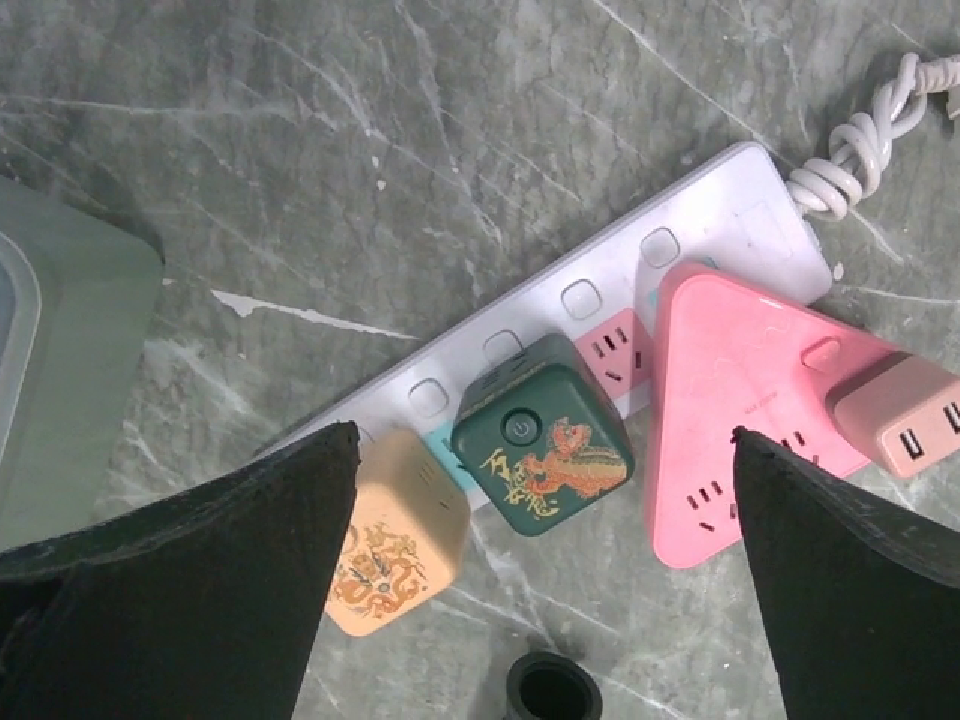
Printed on a clear overhead transparency and flipped over, which side of the tan cube plug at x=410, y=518 would the white power strip show up on, right or left?
left

Which direction should a lid resting on the tan cube plug be shifted in the image to cover the white power strip instead, left or right?
right

